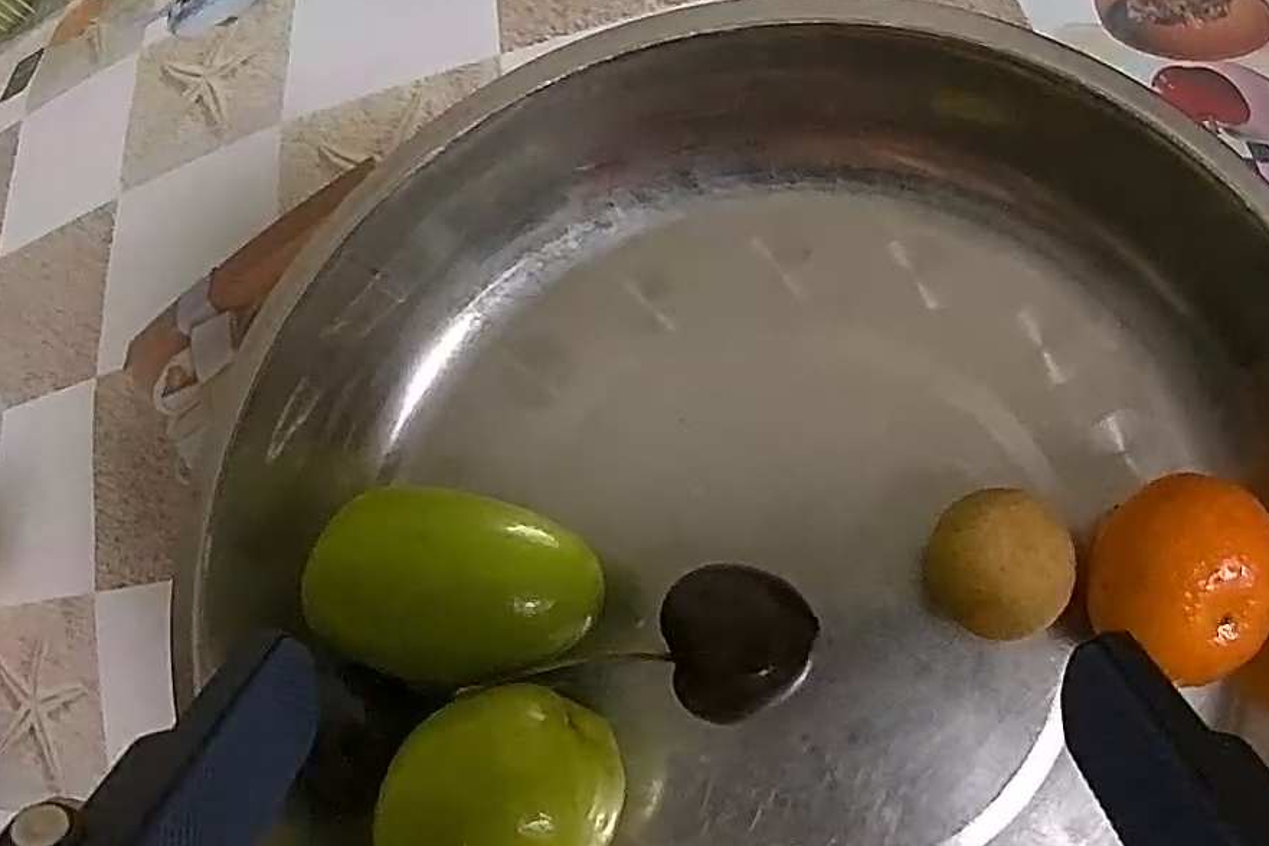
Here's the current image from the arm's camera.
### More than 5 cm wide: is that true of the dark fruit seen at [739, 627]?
no

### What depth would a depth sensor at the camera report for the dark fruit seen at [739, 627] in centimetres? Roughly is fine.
about 14 cm

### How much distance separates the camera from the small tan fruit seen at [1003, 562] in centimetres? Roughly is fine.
about 13 cm

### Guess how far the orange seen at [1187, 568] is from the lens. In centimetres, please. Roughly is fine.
about 12 cm

